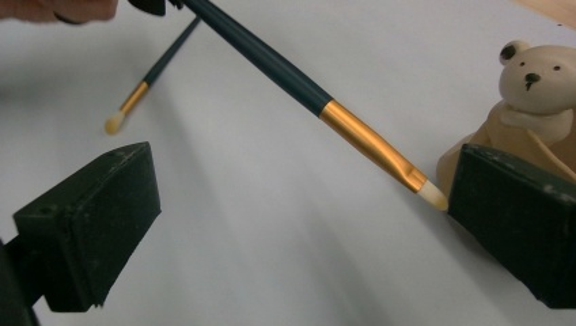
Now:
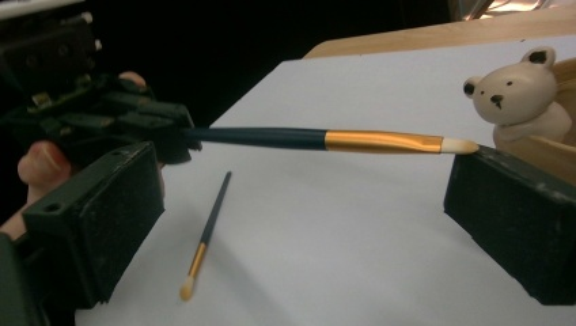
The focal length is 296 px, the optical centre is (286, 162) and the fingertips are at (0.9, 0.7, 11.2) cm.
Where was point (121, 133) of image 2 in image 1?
out of view
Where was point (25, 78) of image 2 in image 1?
out of view
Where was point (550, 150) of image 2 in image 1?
[535, 150]
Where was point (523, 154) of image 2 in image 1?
[508, 143]
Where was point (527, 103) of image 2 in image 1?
[554, 98]
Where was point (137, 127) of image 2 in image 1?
out of view
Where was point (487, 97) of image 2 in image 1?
[524, 71]
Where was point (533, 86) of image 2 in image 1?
[573, 83]
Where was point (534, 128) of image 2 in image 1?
[537, 124]
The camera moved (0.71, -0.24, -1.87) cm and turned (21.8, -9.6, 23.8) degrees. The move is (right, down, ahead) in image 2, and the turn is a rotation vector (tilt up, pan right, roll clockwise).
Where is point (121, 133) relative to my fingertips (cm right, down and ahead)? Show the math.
In image 1: out of view, so can't triangulate
Depth by eye: about 15.6 cm
Right of the camera = (x - centre x) * depth / focal length = (121 - 286) * 15.6 / 296 = -8.7 cm
Down from the camera = (y - centre y) * depth / focal length = (133 - 162) * 15.6 / 296 = -1.5 cm
Offset = (right, down, depth) - fingertips = (-8.7, -1.5, 15.6) - (0.9, 0.7, 11.2) = (-9.6, -2.2, 4.4) cm
Would closing now pinch that exact spot? no
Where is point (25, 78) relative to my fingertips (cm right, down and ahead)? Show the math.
In image 1: out of view, so can't triangulate
Depth by eye: about 17.3 cm
Right of the camera: about -15.4 cm
Down from the camera: about -5.0 cm
Offset = (right, down, depth) - fingertips = (-15.4, -5.0, 17.3) - (0.9, 0.7, 11.2) = (-16.3, -5.7, 6.1) cm
Would closing now pinch that exact spot? no
